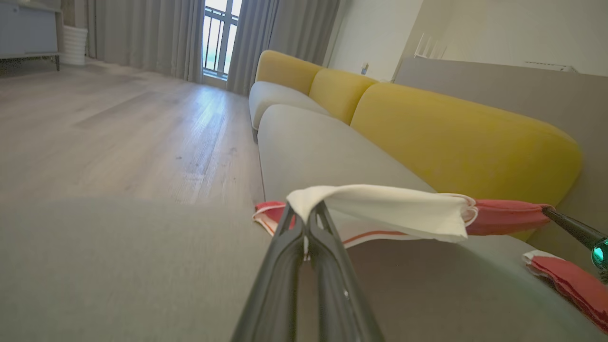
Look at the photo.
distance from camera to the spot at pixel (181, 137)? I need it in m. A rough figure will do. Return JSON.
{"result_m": 1.4}
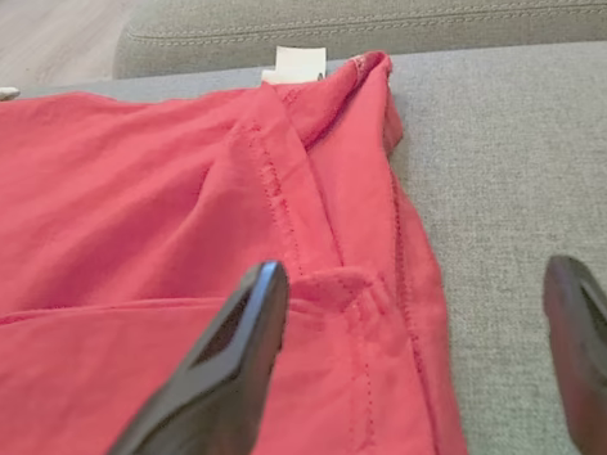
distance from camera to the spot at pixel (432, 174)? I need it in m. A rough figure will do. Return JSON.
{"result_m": 0.2}
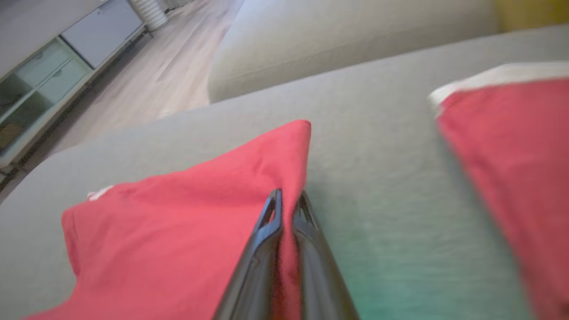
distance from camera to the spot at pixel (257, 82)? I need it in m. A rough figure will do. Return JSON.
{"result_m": 0.4}
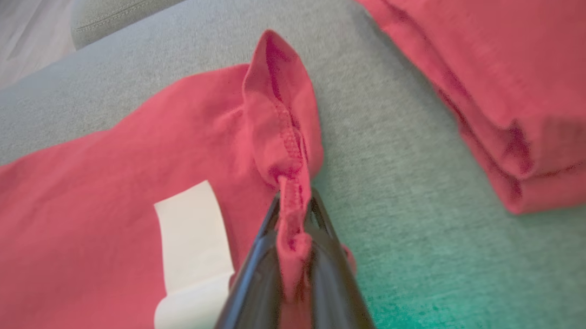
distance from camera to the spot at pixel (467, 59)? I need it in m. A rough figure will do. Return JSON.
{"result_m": 0.1}
